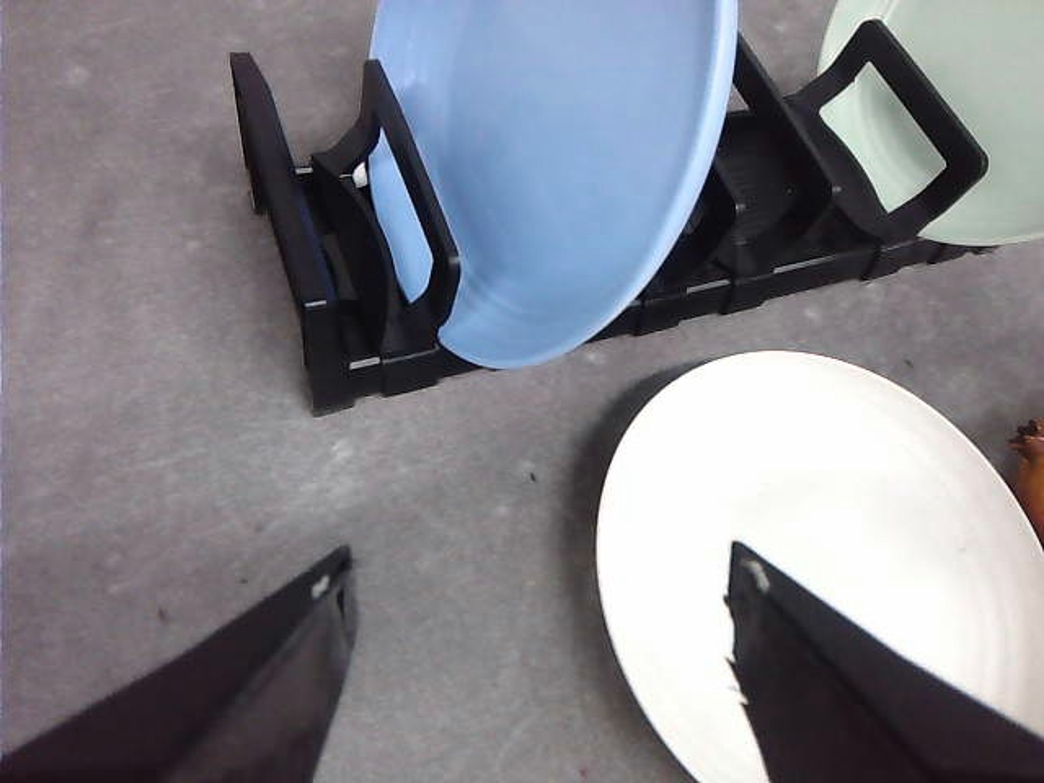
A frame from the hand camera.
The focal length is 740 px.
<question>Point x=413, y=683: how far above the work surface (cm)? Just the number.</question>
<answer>0.0</answer>
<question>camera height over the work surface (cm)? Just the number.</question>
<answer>29.4</answer>
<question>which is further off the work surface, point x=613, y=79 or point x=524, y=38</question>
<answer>point x=613, y=79</answer>
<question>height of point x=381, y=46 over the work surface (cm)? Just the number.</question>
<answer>6.3</answer>
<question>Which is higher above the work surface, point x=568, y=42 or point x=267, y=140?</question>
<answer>point x=568, y=42</answer>
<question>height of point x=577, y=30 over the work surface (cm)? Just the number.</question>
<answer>12.6</answer>
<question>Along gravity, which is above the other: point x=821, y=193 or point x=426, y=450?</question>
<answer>point x=821, y=193</answer>
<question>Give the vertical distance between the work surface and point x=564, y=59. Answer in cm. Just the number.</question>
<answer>11.6</answer>
